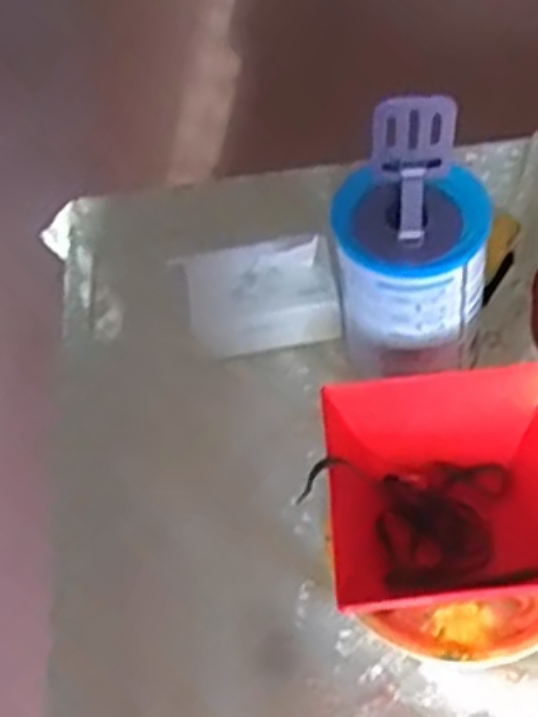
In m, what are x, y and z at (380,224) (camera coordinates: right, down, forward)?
(0.094, -0.110, 0.832)

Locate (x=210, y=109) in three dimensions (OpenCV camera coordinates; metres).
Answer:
(-0.110, -0.484, 2.028)

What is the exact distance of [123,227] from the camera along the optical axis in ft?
3.732

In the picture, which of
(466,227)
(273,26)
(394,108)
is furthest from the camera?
(273,26)

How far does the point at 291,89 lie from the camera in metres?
2.015

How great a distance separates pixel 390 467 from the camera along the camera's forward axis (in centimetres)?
83.0

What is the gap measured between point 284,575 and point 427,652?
14.6 cm

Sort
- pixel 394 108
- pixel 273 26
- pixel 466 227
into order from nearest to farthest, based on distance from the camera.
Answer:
pixel 394 108 < pixel 466 227 < pixel 273 26

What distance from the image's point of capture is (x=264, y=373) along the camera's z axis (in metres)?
0.975

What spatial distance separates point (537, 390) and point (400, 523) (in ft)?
0.533

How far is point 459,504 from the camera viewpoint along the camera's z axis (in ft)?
2.726

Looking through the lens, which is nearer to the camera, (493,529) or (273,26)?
(493,529)

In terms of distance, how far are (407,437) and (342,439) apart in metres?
0.058

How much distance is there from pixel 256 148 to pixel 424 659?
4.751 ft

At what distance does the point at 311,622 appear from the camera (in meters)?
0.803

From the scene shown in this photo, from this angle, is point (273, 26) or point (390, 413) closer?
point (390, 413)

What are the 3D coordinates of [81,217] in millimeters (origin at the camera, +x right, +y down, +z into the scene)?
(-208, -155, 1149)

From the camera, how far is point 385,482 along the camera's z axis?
825 mm

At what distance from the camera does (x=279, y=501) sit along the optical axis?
0.868 metres

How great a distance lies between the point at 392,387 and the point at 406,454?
0.061m

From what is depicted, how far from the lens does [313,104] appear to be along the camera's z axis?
2.023 m

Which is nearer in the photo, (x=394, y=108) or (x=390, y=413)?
(x=394, y=108)

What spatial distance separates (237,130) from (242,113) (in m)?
0.033
